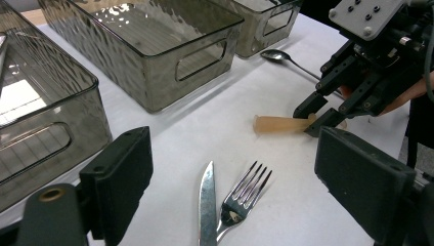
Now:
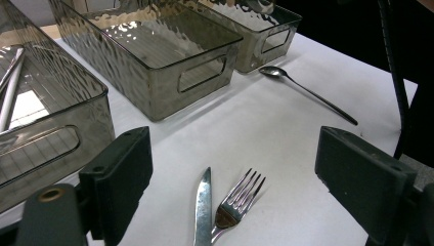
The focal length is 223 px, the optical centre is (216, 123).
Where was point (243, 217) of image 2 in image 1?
[249, 213]
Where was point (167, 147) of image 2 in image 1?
[166, 140]
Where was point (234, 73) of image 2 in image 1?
[235, 58]
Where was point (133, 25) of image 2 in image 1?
[125, 7]
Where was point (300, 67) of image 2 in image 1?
[303, 49]
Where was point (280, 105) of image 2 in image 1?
[284, 91]
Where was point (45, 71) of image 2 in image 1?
[31, 60]
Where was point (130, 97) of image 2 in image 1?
[125, 87]
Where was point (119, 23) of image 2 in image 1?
[109, 5]
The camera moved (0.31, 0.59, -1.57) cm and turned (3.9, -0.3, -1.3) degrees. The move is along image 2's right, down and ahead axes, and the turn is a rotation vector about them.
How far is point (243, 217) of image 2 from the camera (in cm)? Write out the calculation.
In image 1: (249, 213)
Lens distortion: small
Without the rotation = (249, 213) rotated by (-3.9, 0.3, 1.3) degrees = (249, 232)
Shift in y = 232 − 217 = 15 px
Pixels from centre = 232 − 123 = 109 px
Depth = (focal length × move down − pixels from centre × move ahead) ÷ shift = (223 × 0.59 − 109 × (-1.57)) ÷ 15 = (131.57 − (-171.13)) ÷ 15 = 302.7 ÷ 15 = 20.2 cm
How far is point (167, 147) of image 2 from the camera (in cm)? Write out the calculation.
In image 1: (166, 140)
Lens distortion: small
Without the rotation = (166, 140) rotated by (-3.9, 0.3, 1.3) degrees = (166, 154)
Shift in y = 154 − 147 = 7 px, too small to triangulate
Estimated depth ≈ 24.9 cm
